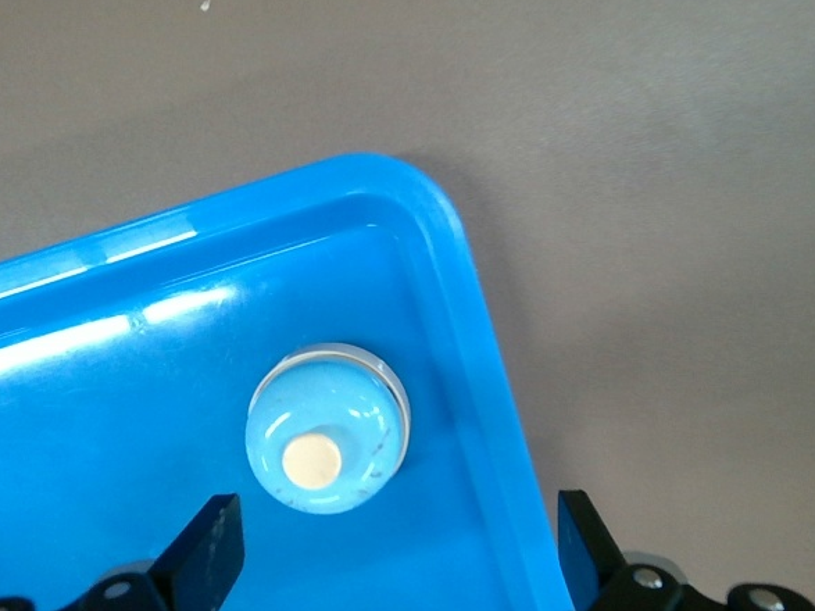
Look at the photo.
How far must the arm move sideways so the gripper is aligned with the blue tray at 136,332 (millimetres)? My estimate is 112 mm left.
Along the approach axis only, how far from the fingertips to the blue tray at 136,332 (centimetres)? The blue tray at 136,332 is 6.3 cm ahead.
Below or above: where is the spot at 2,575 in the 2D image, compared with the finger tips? In the 2D image, the spot at 2,575 is below the finger tips.
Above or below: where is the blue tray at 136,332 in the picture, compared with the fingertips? The blue tray at 136,332 appears above the fingertips in the picture.
